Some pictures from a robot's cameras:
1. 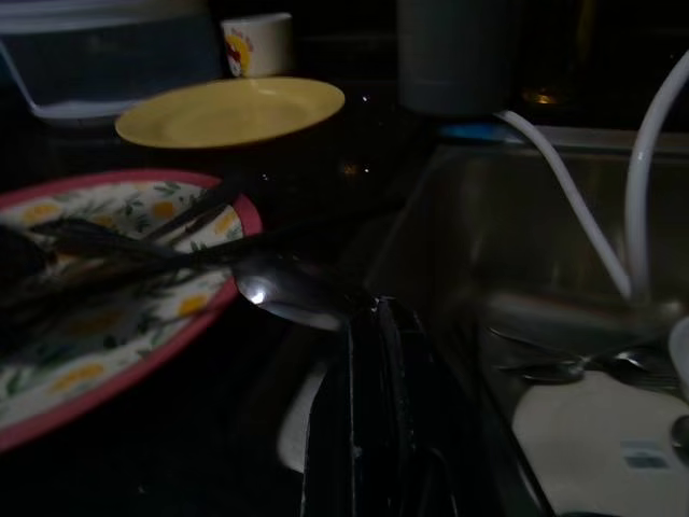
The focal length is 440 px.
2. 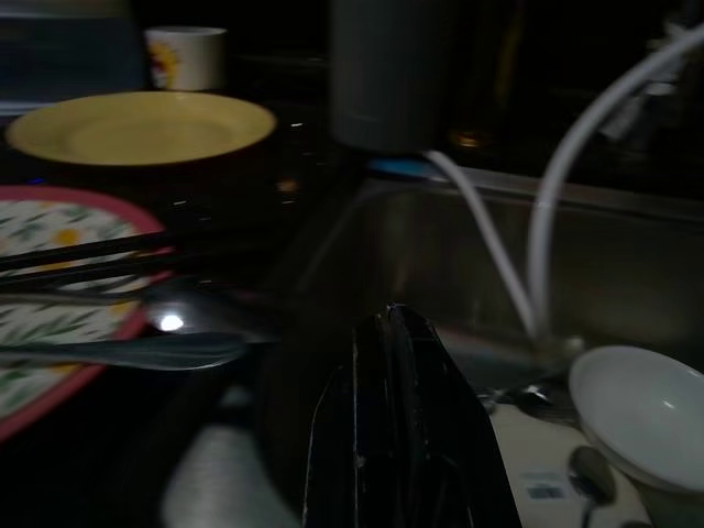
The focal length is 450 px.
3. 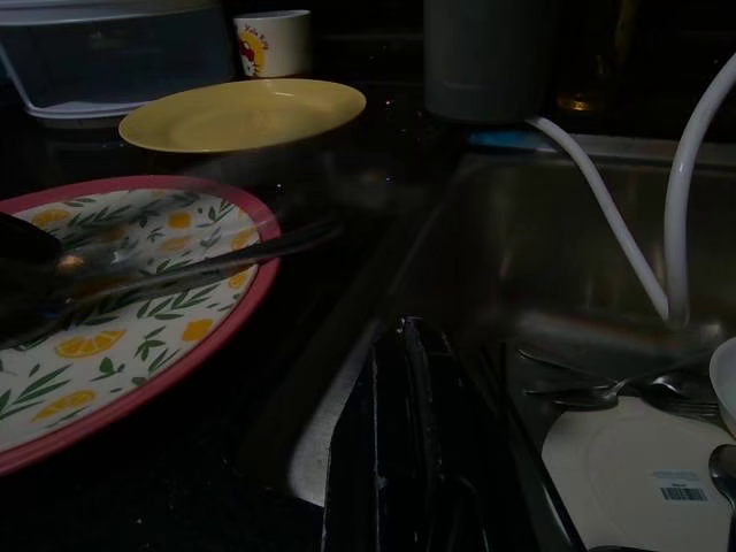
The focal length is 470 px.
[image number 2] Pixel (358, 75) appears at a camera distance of 38.8 cm.
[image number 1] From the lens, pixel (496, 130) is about 37.2 cm away.
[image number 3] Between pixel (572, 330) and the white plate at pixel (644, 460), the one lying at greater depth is pixel (572, 330).
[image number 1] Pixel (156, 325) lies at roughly 18.0 cm from the camera.
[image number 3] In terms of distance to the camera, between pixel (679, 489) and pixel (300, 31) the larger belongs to pixel (300, 31).
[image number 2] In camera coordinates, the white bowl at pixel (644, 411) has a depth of 39.4 cm.
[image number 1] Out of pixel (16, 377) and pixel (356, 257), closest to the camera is pixel (16, 377).
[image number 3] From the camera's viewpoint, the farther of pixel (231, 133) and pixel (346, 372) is pixel (231, 133).
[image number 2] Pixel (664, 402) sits 40.1 cm from the camera.
